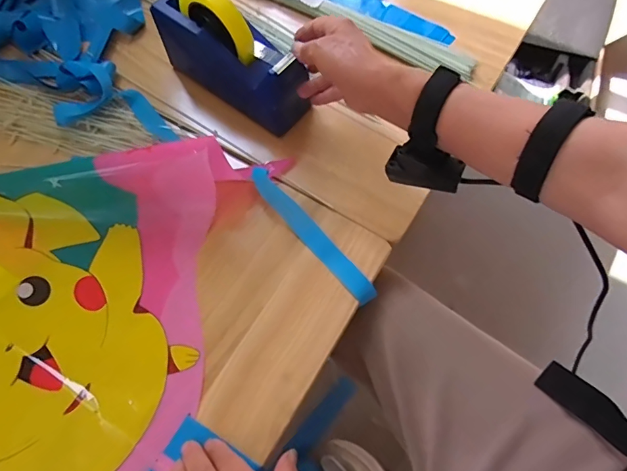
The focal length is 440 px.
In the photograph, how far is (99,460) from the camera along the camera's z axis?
1.379ft

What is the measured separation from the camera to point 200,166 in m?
0.45

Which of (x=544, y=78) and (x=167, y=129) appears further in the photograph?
(x=544, y=78)

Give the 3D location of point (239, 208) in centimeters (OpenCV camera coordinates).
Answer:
(-9.7, -3.6, 56.9)

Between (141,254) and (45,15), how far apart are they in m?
0.41

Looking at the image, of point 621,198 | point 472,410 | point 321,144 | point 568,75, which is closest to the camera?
point 621,198

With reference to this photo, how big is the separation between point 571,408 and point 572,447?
0.03m

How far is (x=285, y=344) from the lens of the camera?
462 mm

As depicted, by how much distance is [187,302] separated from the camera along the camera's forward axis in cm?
48.4

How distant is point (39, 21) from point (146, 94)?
208 mm

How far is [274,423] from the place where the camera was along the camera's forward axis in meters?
0.43

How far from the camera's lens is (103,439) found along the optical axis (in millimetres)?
426

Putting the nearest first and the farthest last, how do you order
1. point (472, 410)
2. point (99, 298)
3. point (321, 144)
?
1. point (472, 410)
2. point (99, 298)
3. point (321, 144)

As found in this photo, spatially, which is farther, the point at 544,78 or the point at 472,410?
the point at 544,78

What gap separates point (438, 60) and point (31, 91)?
0.55 meters

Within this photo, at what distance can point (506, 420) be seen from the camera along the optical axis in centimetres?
42.3

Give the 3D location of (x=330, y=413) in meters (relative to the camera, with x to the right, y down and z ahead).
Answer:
(0.038, 0.407, 0.997)

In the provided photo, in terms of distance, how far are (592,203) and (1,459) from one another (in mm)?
566

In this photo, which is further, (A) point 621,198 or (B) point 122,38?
(B) point 122,38

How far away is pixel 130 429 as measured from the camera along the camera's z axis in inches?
17.04

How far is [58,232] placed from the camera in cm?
51.5

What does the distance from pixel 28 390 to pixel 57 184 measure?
0.715ft

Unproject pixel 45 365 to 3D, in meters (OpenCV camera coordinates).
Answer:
(-0.280, 0.135, 0.454)
